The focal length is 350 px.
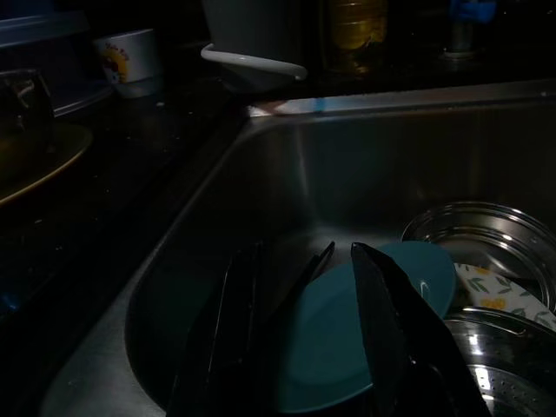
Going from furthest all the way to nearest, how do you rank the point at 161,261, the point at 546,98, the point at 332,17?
the point at 332,17, the point at 546,98, the point at 161,261

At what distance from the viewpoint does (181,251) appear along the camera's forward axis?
266mm

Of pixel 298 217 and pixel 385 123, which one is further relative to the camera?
pixel 298 217

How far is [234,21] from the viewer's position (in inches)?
15.53

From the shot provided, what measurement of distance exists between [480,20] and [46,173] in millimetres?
424

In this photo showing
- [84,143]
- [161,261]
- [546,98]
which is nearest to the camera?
[161,261]

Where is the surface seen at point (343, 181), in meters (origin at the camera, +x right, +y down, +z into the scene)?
(0.090, -0.027, 0.457)

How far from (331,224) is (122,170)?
0.295 meters

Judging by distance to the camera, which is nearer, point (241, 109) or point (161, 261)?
point (161, 261)

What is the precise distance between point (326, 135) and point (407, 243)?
0.162 m

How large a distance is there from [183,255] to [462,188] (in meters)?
0.355

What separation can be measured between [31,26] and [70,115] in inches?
3.96

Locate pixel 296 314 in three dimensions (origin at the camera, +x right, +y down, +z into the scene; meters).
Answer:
(0.025, 0.129, 0.400)

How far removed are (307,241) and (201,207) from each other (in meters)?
0.222

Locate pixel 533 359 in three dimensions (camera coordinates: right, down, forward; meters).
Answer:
(0.200, 0.121, 0.268)

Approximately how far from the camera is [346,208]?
0.478 m

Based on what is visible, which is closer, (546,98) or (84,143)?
(84,143)

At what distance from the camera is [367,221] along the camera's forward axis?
1.589ft

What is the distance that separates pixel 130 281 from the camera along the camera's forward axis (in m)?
0.216

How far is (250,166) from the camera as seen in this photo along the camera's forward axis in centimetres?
40.0

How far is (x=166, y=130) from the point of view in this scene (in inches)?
14.34

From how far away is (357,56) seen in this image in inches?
17.69

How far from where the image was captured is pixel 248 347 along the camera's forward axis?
67mm
